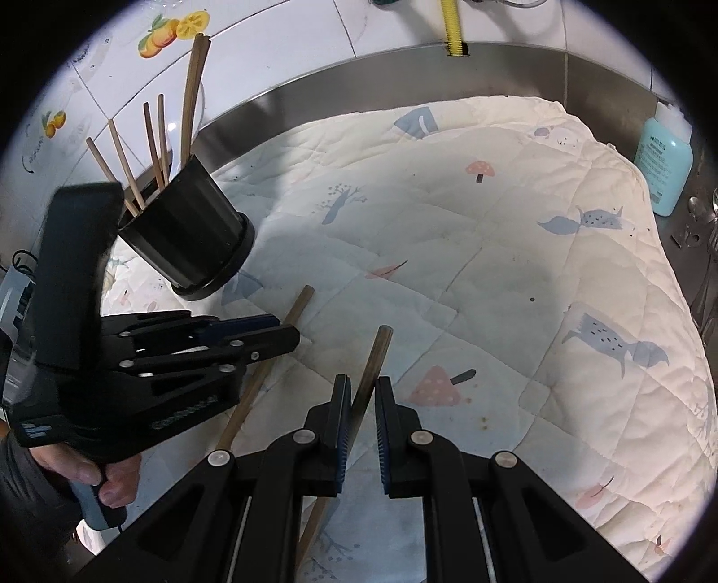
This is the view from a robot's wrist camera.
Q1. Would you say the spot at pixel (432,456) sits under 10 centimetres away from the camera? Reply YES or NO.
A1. YES

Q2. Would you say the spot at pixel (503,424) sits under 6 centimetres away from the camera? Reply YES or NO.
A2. NO

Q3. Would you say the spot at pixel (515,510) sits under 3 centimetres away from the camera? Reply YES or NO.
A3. NO

